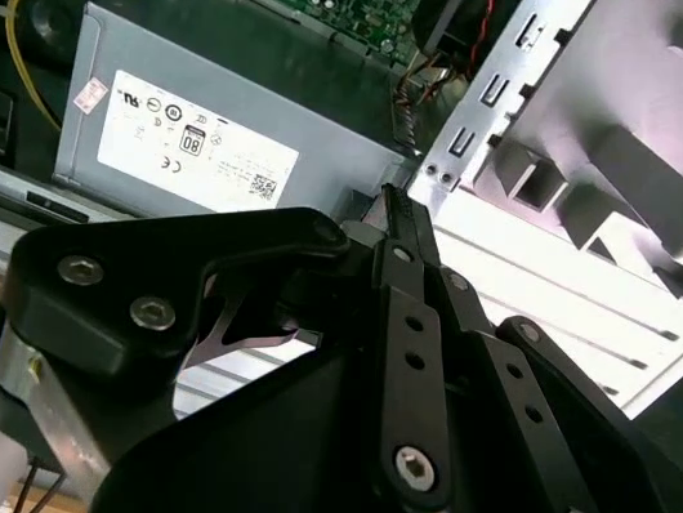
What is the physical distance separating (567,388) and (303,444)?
6.3 centimetres

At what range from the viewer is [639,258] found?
398 millimetres

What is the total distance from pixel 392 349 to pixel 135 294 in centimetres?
4.2

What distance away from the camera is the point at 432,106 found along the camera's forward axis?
27.1 centimetres

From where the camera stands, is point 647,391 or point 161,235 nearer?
point 161,235

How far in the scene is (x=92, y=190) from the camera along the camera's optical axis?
0.228m

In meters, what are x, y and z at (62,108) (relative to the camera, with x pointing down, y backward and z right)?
(-0.089, -0.312, -0.169)

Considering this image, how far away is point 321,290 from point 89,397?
0.177 ft

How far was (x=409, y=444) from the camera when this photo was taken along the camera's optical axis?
0.225ft

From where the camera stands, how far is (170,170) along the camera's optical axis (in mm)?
222

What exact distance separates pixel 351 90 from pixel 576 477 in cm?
21.6

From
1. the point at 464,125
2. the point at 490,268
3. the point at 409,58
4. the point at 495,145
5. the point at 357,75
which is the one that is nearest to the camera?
the point at 464,125

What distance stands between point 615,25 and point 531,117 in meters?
0.074

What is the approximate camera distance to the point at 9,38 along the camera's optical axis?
0.874 ft

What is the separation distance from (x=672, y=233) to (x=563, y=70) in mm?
138

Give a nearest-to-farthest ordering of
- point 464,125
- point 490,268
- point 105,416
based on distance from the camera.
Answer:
point 105,416
point 464,125
point 490,268

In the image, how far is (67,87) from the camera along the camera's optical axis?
336 millimetres

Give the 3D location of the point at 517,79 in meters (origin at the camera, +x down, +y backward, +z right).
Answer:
(-0.062, -0.176, 0.062)

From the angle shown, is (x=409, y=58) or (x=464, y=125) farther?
(x=409, y=58)

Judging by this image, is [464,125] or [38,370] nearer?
[38,370]

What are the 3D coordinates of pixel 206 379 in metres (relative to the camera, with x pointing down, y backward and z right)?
(0.121, -0.510, -0.133)

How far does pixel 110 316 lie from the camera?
0.074 meters

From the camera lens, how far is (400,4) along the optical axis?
0.307 meters
